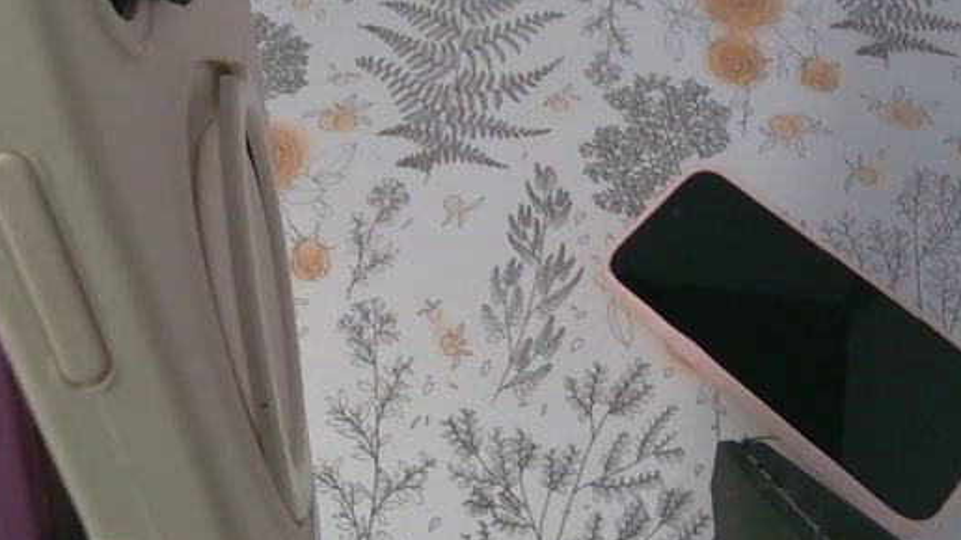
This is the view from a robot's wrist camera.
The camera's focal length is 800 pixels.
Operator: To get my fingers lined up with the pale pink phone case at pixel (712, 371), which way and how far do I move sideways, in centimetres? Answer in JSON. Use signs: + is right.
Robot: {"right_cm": 8.3}
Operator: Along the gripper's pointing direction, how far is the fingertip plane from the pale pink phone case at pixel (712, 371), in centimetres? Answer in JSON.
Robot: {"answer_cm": 18.0}
